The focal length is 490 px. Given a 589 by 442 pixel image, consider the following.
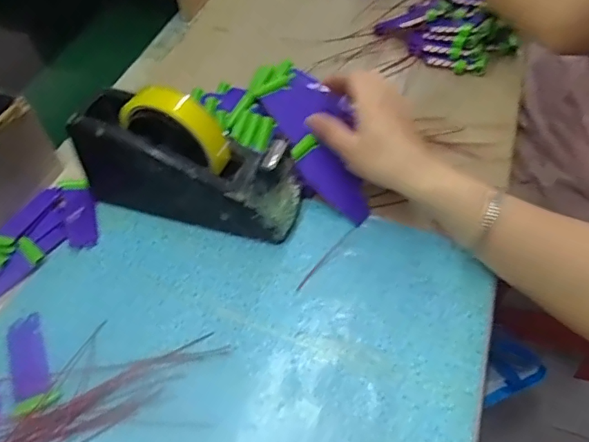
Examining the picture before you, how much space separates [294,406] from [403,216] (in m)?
0.191

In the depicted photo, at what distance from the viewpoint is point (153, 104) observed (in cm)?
37.5

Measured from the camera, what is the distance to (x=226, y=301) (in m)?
0.401

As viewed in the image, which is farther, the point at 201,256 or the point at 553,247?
the point at 201,256

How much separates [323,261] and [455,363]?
0.432ft

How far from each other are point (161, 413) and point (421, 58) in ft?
1.549

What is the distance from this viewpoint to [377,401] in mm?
350

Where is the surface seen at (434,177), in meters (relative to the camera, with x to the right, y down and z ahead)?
(0.112, -0.035, 0.395)

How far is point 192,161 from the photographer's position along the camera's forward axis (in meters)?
0.400

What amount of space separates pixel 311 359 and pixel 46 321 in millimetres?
211

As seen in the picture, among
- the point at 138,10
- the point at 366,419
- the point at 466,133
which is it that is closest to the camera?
the point at 366,419

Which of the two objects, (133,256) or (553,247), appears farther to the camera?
(133,256)

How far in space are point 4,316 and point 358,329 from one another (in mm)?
282

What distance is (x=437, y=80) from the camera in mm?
558

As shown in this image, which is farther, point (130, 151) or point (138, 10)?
point (138, 10)

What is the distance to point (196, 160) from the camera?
0.401 m

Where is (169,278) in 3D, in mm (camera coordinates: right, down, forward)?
(-105, 48, 415)

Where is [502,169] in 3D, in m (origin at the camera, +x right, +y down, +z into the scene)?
(0.202, -0.050, 0.479)

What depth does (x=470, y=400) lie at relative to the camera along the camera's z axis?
0.351m

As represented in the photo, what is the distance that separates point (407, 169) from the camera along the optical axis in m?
0.398

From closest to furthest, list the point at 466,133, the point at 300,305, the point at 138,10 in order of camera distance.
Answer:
the point at 300,305
the point at 466,133
the point at 138,10

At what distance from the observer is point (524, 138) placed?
69.2 centimetres

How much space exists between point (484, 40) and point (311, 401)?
0.453 meters
